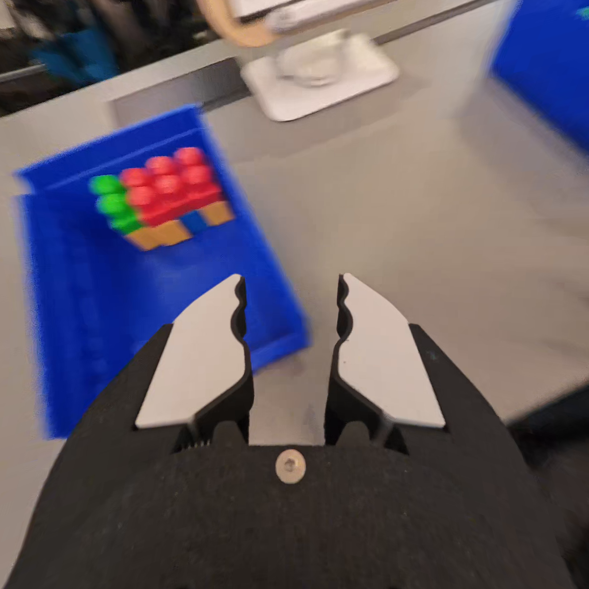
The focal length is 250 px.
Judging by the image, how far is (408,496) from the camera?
0.04 m

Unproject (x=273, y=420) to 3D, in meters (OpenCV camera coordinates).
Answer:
(-0.023, 0.136, 0.267)

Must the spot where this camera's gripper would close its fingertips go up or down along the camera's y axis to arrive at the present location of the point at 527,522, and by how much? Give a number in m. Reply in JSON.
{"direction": "down", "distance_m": 0.051}

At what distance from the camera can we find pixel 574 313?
27.8 centimetres

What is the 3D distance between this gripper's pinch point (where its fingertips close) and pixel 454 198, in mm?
316

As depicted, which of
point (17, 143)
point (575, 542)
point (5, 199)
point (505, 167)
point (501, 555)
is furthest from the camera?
point (17, 143)

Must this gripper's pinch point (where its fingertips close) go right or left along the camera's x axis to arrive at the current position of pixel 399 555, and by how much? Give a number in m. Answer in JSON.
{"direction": "right", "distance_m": 0.018}

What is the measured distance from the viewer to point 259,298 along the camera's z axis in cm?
30.9

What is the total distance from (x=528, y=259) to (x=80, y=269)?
0.53 metres

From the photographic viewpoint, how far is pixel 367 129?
387mm

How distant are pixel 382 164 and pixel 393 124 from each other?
0.08 m

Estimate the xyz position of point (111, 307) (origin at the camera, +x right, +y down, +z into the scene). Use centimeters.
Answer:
(-22.0, 1.6, 29.7)

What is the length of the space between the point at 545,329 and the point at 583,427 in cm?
17.9

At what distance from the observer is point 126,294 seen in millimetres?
323

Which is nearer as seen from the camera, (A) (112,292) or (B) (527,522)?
(B) (527,522)

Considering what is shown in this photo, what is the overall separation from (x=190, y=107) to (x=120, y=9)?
215.9 cm

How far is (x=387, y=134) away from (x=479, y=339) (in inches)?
12.64

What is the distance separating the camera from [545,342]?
271 millimetres

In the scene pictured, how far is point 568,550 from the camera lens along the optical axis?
25.9cm

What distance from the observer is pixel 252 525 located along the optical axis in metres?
0.04

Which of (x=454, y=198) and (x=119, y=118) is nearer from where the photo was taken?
(x=454, y=198)

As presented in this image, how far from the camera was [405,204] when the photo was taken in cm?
34.0

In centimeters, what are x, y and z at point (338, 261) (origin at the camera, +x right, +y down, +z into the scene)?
(5.7, -4.3, 32.0)

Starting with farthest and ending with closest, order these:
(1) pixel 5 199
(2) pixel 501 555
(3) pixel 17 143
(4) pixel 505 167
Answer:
(3) pixel 17 143 > (1) pixel 5 199 > (4) pixel 505 167 > (2) pixel 501 555

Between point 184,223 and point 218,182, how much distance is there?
74 millimetres

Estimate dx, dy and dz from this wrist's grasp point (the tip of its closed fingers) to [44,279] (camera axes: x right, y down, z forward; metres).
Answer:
(-0.236, -0.005, 0.091)

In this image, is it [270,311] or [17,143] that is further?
[17,143]
